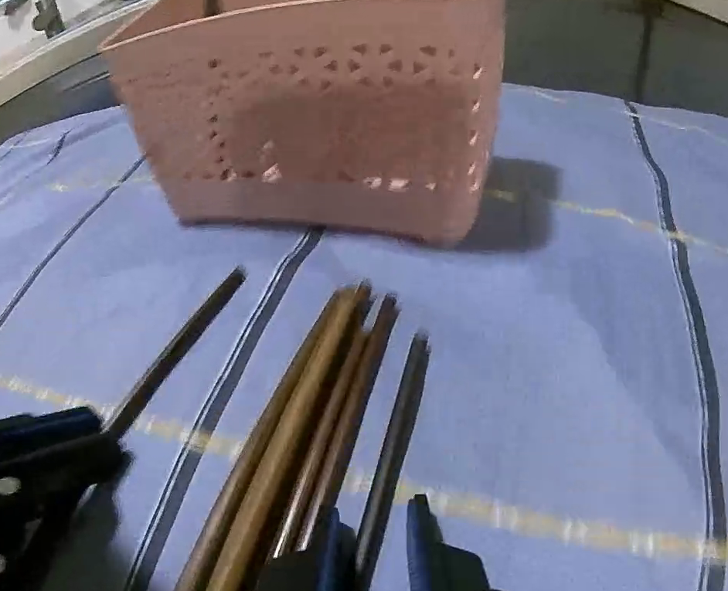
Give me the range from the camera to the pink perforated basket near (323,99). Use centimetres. roughly 17cm
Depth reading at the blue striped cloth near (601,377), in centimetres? roughly 14cm
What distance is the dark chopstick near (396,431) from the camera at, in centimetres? roughly 14cm
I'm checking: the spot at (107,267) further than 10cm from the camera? yes
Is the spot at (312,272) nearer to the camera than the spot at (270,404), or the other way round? the spot at (270,404)
